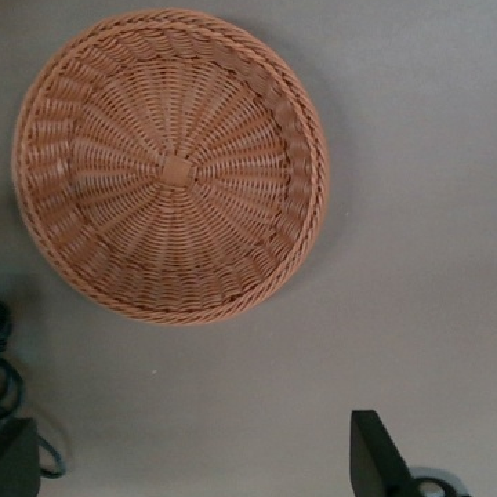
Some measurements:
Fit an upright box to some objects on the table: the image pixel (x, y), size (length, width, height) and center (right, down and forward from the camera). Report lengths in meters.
- round wicker basket: [169, 166], [0.283, 0.282, 0.057], [-0.070, -0.072, 0.520] m

